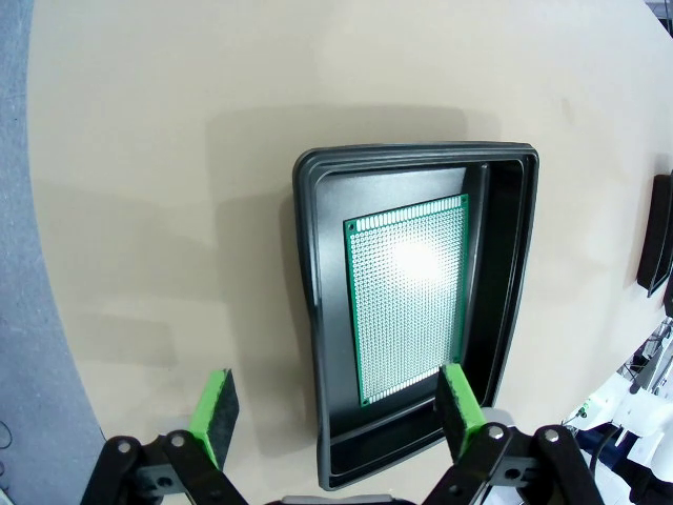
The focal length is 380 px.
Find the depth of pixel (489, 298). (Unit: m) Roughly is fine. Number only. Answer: 0.23
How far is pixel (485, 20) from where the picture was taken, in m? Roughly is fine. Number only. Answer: 0.18
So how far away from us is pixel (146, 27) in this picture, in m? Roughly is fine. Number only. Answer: 0.11
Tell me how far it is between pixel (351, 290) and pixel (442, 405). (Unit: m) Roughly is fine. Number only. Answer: 0.08
